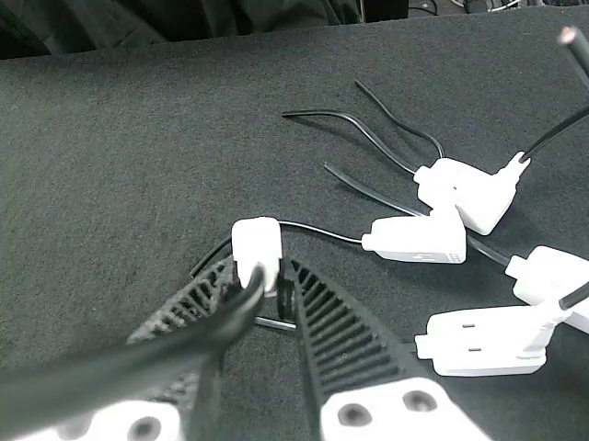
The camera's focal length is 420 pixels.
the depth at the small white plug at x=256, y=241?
About 13.4 cm.

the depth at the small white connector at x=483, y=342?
About 19.8 cm.

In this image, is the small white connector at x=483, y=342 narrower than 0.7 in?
Nope.

